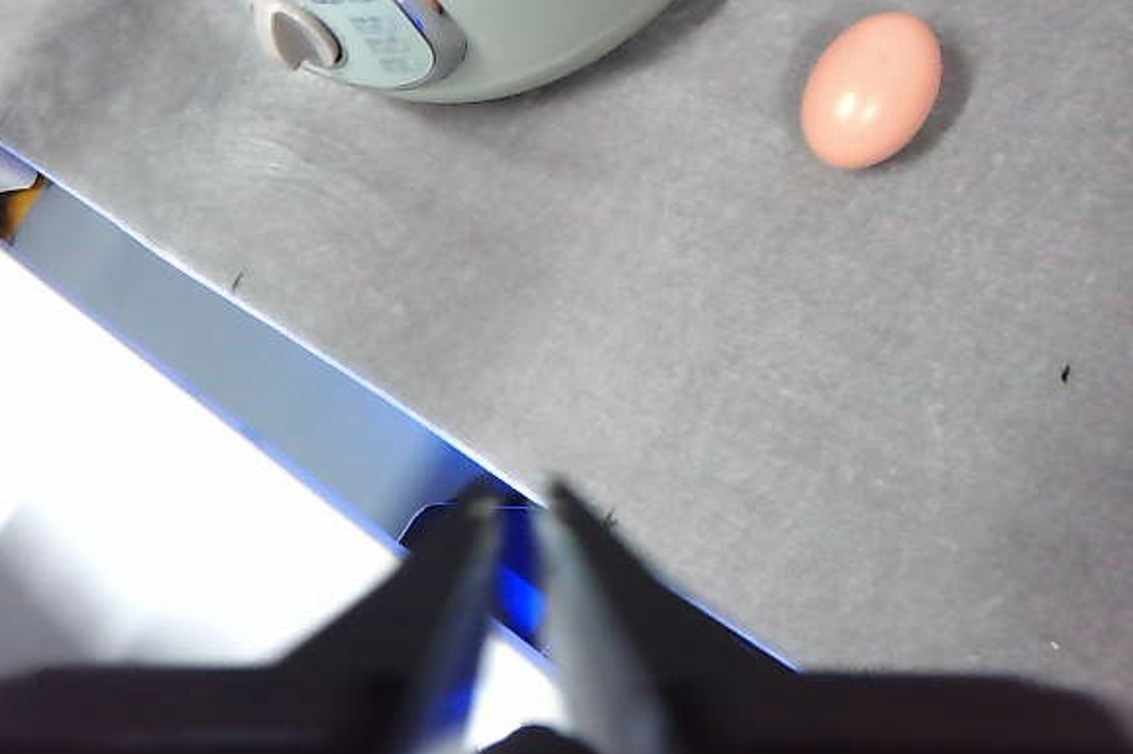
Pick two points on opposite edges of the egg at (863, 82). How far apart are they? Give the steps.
Physical span ≈ 4.5 cm
Edges: (827, 46), (916, 135)
Span in the image = sqrt((916 - 827)^2 + (135 - 46)^2) = 126 px
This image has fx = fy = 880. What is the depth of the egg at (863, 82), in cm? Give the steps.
Distance = focal length * physical span / span in the image = 880 * 4.5 / 126 = 31.4 cm
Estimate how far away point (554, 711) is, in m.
0.309
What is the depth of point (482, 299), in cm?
37.8
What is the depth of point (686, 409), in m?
0.333
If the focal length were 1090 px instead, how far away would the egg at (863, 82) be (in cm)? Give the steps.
Distance = focal length * physical span / span in the image = 1090 * 4.5 / 126 = 38.9 cm
